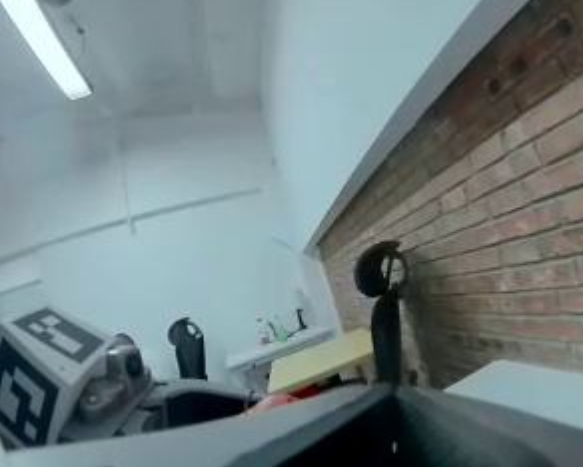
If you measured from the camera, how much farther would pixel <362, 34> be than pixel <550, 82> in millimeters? 378 mm.
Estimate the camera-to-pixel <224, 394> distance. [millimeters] 240 mm.
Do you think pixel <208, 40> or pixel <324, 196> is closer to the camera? Pixel <324, 196>.
